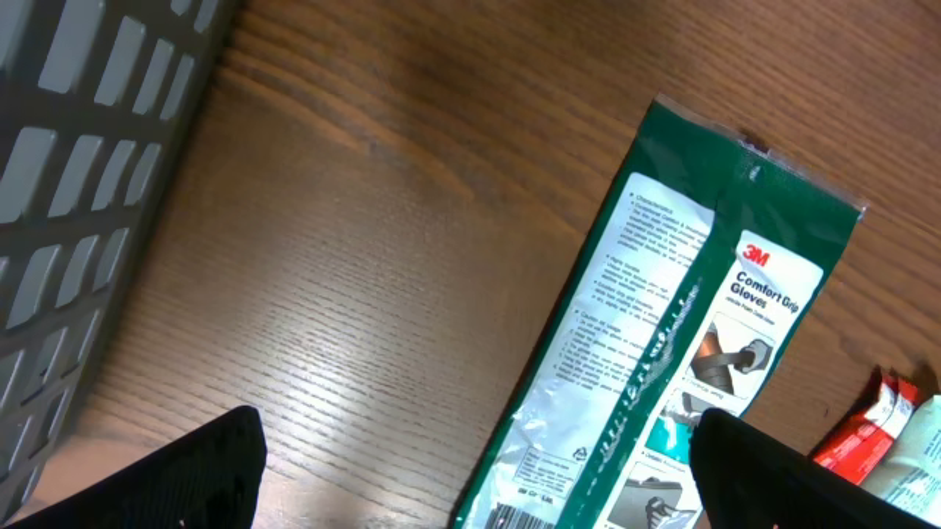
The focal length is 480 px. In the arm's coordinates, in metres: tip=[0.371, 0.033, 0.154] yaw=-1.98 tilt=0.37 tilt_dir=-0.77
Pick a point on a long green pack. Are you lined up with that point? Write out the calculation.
Long green pack: at (716, 241)
Going straight down, the gripper lands at: (430, 296)
Error right in the picture ≈ 0.150 m
Error up in the picture ≈ 0.030 m
Picture right, in the arm's axes = (cos(yaw), sin(yaw)) = (cos(-1.98), sin(-1.98)) = (-0.398, -0.917)
Picture up, in the arm's axes = (-sin(yaw), cos(yaw)) = (0.917, -0.398)
Move = error right × picture right + error up × picture up = 0.150 × (-0.398, -0.917) + 0.030 × (0.917, -0.398) = (-0.032, -0.149) m
New position = tip + move = (0.371, 0.033) + (-0.032, -0.149) = (0.339, -0.116) m
Distance to move = √((-0.032)² + (-0.149)²) = 0.152 m
Lined up (within 0.02 m)? 0.152 ≥ 0.02, so no
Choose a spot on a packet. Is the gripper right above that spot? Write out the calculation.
Packet: at (850, 453)
Going straight down, the gripper lands at: (430, 296)
Error right in the picture ≈ 0.252 m
Error up in the picture ≈ -0.099 m
Picture right, in the arm's axes = (cos(yaw), sin(yaw)) = (cos(-1.98), sin(-1.98)) = (-0.398, -0.917)
Picture up, in the arm's axes = (-sin(yaw), cos(yaw)) = (0.917, -0.398)
Move = error right × picture right + error up × picture up = 0.252 × (-0.398, -0.917) + (-0.099) × (0.917, -0.398) = (-0.191, -0.192) m
New position = tip + move = (0.371, 0.033) + (-0.191, -0.192) = (0.180, -0.159) m
Distance to move = √((-0.191)² + (-0.192)²) = 0.271 m
Lined up (within 0.02 m)? 0.271 ≥ 0.02, so no
